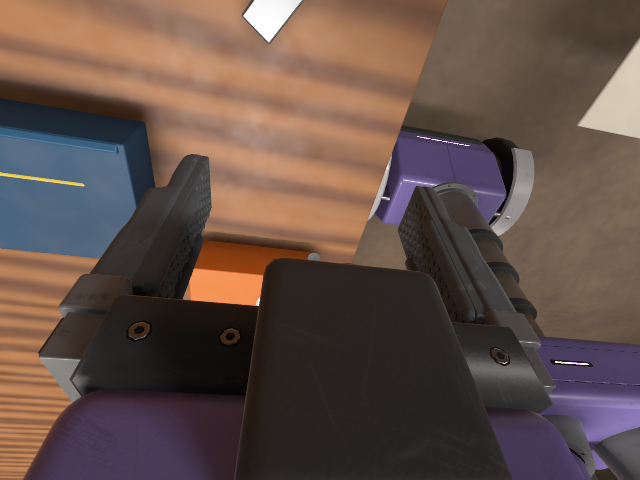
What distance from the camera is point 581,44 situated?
1037mm

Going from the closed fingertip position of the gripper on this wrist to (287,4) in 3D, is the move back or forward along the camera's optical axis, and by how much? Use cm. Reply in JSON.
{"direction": "forward", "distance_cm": 8.5}

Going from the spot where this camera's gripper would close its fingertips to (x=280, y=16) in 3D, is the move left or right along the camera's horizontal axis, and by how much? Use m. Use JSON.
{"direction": "left", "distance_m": 0.026}

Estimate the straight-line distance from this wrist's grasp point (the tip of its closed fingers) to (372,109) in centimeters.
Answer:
18.6

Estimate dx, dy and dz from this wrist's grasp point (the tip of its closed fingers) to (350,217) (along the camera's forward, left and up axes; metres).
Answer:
(0.230, -0.040, 0.006)

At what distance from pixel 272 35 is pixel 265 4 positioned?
2.0 cm

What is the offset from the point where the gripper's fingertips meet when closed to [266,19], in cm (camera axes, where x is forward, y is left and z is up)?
(9.1, 3.7, 14.7)

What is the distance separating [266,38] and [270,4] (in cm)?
2.2

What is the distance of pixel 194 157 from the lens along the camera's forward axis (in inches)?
5.40

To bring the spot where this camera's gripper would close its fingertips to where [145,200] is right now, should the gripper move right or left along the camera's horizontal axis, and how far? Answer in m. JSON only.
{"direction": "left", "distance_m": 0.056}

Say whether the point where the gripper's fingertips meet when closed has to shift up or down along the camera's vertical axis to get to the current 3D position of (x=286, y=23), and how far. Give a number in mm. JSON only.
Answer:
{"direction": "up", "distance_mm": 150}

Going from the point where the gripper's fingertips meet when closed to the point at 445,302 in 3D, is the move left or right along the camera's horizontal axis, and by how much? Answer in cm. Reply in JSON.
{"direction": "right", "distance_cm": 4.9}

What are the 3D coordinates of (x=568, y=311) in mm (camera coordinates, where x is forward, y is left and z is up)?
(2010, -1541, -444)

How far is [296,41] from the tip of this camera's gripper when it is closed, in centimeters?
17.9

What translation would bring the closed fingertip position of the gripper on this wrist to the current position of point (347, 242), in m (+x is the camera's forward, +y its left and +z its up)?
(0.256, -0.039, -0.024)

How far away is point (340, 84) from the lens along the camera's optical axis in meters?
0.288

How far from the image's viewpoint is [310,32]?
0.857ft

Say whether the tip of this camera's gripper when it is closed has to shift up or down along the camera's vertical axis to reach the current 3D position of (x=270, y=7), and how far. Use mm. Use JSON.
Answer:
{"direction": "up", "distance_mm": 153}

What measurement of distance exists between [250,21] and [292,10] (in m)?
0.033

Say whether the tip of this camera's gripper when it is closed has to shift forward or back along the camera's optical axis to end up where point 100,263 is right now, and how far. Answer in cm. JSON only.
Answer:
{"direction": "back", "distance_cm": 6.9}
